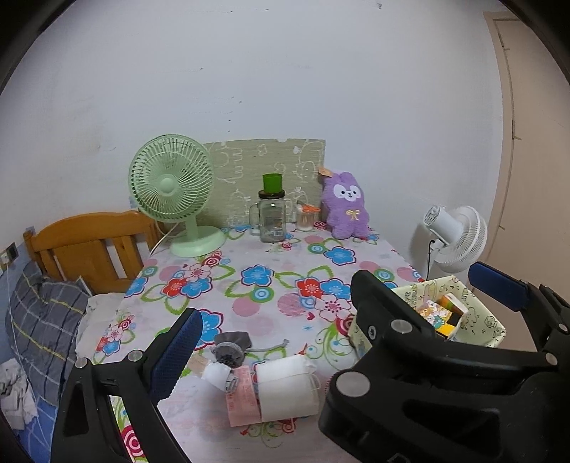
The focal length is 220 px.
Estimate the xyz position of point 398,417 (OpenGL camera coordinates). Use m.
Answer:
(0.024, -0.036, -0.032)

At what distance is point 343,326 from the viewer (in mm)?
353

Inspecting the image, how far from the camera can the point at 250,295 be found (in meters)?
0.428

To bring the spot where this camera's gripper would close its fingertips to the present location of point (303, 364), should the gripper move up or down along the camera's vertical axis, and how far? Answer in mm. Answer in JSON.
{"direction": "down", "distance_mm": 118}

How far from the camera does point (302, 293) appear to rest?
43.1 centimetres

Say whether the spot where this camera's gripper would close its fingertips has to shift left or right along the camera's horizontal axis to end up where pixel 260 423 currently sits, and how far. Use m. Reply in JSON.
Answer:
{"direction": "left", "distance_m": 0.033}

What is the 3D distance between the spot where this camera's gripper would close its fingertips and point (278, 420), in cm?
19.6

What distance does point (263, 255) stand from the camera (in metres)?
0.559

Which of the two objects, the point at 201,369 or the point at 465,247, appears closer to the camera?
the point at 201,369

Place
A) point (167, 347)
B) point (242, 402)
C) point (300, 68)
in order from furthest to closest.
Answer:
point (300, 68) → point (242, 402) → point (167, 347)

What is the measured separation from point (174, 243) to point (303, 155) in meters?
0.478

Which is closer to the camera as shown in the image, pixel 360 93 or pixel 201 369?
pixel 201 369

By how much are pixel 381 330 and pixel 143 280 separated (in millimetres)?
555

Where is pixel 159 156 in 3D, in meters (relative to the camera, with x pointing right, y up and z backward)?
(-0.276, 0.198, -0.385)

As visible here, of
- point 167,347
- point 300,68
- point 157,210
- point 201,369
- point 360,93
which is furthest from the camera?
point 360,93

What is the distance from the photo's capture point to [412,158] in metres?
0.696

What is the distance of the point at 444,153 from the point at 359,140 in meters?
0.428

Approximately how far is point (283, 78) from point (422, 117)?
54.1cm

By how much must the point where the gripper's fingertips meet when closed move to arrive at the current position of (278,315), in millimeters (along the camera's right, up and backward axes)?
(-15, -84, -251)

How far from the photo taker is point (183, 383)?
0.813 ft

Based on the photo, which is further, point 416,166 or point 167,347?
point 416,166

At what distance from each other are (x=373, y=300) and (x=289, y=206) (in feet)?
2.189

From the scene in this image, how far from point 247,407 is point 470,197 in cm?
124.4

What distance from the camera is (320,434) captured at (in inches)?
7.55

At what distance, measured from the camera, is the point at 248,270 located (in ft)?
1.647

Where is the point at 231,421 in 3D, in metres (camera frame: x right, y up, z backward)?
(-0.069, -0.213, -0.201)

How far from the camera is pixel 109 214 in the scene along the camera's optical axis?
588 mm
